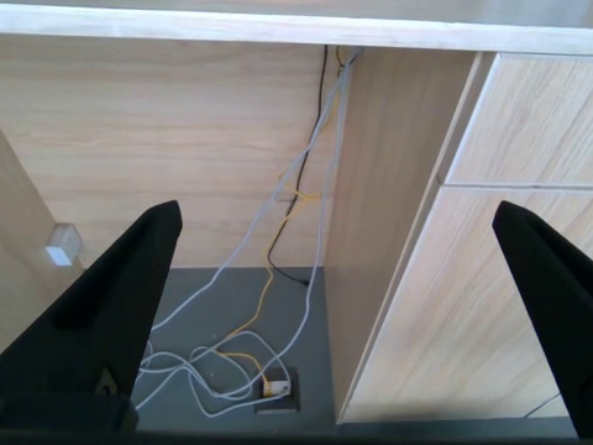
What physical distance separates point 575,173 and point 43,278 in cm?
112.7

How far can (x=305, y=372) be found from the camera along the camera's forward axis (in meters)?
1.07

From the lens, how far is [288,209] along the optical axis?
108.8 centimetres

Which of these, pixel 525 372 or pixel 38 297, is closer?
pixel 525 372

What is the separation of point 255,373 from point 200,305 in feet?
0.82

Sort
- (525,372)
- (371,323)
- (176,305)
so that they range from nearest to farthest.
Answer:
(371,323)
(525,372)
(176,305)

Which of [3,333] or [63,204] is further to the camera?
[63,204]

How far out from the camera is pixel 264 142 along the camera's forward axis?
37.10 inches

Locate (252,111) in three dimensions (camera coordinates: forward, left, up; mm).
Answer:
(886, 90, 228)

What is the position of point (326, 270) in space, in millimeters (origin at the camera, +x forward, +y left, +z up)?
(1162, -86, -137)

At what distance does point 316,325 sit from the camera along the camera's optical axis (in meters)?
1.15

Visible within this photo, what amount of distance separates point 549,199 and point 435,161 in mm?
126

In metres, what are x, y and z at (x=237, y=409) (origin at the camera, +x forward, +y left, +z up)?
(1.019, 0.142, -0.460)

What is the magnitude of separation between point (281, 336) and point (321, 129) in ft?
1.85

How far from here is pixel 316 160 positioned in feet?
3.17

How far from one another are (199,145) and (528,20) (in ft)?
2.50

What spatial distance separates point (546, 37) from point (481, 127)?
7.8 cm

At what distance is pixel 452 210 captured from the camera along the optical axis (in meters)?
0.42

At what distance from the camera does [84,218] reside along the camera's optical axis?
1.11 m

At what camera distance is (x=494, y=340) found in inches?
25.00

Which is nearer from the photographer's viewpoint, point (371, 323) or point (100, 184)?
point (371, 323)

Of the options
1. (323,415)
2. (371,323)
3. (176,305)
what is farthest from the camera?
(176,305)

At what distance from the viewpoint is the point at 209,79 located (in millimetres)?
833
